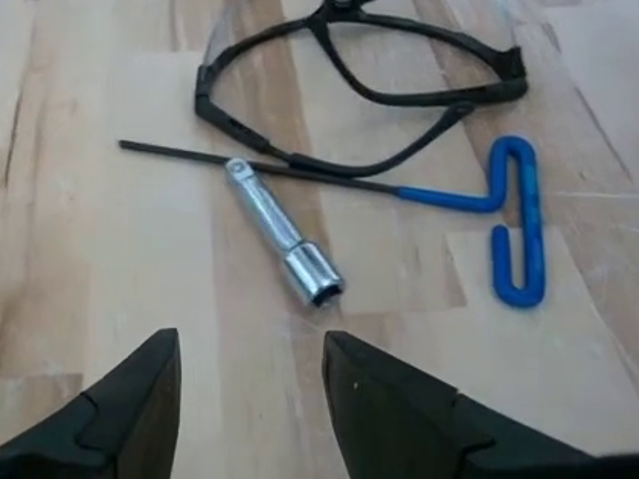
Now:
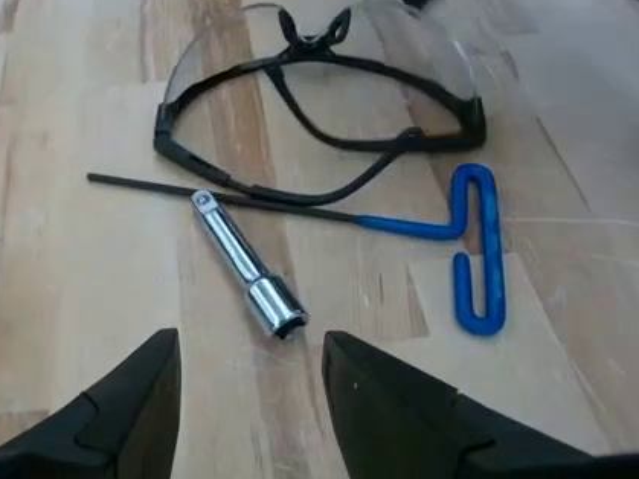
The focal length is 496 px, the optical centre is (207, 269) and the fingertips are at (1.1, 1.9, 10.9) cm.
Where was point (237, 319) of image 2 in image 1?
[273, 285]
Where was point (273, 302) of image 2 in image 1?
[310, 270]
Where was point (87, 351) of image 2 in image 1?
[122, 317]
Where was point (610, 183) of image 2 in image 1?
out of view
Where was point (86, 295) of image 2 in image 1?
[119, 261]
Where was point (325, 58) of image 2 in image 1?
[357, 18]
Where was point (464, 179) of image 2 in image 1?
[503, 152]
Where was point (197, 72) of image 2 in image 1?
[230, 36]
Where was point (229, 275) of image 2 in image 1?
[265, 242]
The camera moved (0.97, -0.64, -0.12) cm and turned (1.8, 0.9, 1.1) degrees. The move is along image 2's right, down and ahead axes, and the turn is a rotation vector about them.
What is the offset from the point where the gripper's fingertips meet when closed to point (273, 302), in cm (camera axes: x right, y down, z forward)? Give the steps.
In image 1: (310, 270)
Lens distortion: small
Corrected for the turn = (310, 270) rotated by (-1.8, -0.9, -1.1) degrees = (302, 284)
Shift in x = 302 - 273 = 29 px
Pixels from centre = 302 - 207 = 95 px
Depth = (focal length * move right - pixels from centre * move ahead) / shift = (496 * 0.97 - 95 * (-0.12)) / 29 = (481.12 - (-11.4)) / 29 = 492.52 / 29 = 17.0 cm
Right of the camera = (x - centre x) * depth / focal length = (273 - 207) * 17.0 / 496 = 2.3 cm
Down from the camera = (y - centre y) * depth / focal length = (302 - 269) * 17.0 / 496 = 1.1 cm
Offset = (right, down, depth) - fingertips = (2.3, 1.1, 17.0) - (1.1, 1.9, 10.9) = (1.2, -0.8, 6.1) cm
Would the fingertips close on that exact spot? no
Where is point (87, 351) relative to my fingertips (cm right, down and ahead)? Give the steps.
In image 1: (122, 317)
Lens distortion: small
Corrected for the turn = (122, 317) rotated by (-1.8, -0.9, -1.1) degrees = (115, 335)
Shift in x = 115 - 87 = 28 px
Pixels from centre = 115 - 207 = -92 px
Depth = (focal length * move right - pixels from centre * move ahead) / shift = (496 * 0.97 - (-92) * (-0.12)) / 28 = (481.12 - 11.04) / 28 = 470.08 / 28 = 16.8 cm
Right of the camera = (x - centre x) * depth / focal length = (87 - 207) * 16.8 / 496 = -4.1 cm
Down from the camera = (y - centre y) * depth / focal length = (351 - 269) * 16.8 / 496 = 2.8 cm
Offset = (right, down, depth) - fingertips = (-4.1, 2.8, 16.8) - (1.1, 1.9, 10.9) = (-5.2, 0.9, 5.9) cm
Would the fingertips close on that exact spot? no
